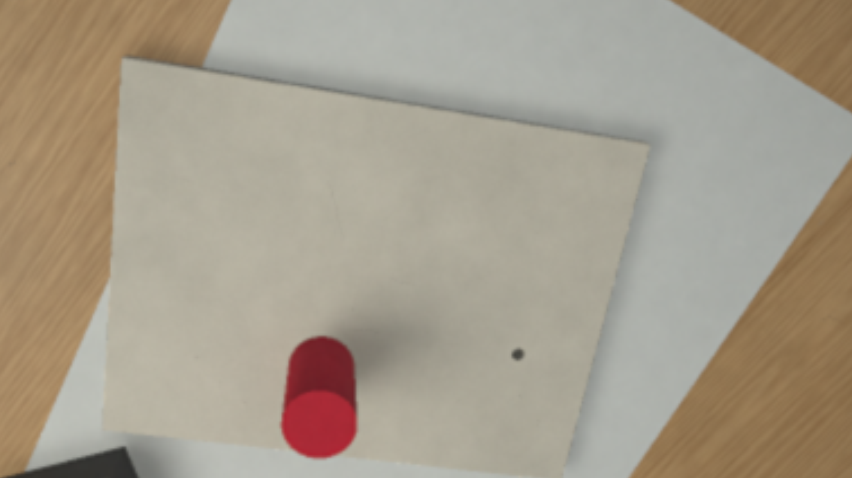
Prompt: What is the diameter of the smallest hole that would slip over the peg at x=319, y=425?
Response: Roughly 1.1 inches

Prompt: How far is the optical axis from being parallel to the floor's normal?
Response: Roughly 17 deg

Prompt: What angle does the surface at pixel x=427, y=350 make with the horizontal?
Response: Roughly 0 deg

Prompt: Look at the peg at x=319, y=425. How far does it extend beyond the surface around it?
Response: Roughly 2.2 inches

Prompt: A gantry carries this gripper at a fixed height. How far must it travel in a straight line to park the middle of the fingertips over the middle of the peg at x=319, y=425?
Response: Roughly 2.3 inches

